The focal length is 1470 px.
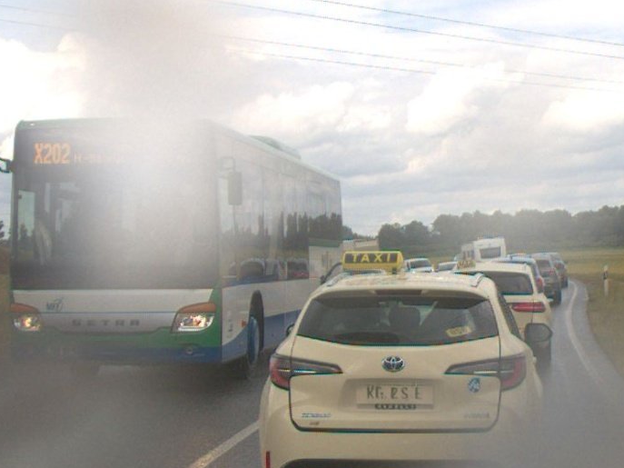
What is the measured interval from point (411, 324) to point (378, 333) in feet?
2.77

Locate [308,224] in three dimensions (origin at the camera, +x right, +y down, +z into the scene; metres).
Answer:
(-0.05, -0.17, 26.59)

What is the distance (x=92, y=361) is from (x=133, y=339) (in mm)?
577

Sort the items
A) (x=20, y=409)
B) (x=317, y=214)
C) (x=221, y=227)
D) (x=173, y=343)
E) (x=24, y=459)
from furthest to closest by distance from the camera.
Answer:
1. (x=317, y=214)
2. (x=221, y=227)
3. (x=173, y=343)
4. (x=20, y=409)
5. (x=24, y=459)

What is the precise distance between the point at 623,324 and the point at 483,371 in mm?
23872

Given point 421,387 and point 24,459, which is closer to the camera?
point 421,387

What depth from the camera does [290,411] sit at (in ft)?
27.4

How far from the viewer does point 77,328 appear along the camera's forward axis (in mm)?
17938

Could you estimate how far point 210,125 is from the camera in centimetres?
1784

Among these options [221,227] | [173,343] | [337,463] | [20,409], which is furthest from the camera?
[221,227]

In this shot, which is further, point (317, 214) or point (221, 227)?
point (317, 214)

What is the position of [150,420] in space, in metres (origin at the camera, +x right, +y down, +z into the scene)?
(-1.58, 1.75, 14.56)

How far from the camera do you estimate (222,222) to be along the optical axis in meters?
19.0

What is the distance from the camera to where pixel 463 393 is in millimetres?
8193

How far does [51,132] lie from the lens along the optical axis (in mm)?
18234

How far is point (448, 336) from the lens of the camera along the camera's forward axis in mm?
8300

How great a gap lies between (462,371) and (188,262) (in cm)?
990

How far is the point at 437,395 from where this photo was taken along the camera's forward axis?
27.1ft

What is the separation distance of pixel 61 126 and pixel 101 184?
0.84m

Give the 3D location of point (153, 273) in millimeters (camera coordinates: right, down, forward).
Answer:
(-1901, 448, 17919)

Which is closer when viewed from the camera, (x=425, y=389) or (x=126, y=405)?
(x=425, y=389)

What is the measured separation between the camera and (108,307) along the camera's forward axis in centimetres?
1787

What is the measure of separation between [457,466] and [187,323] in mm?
9897
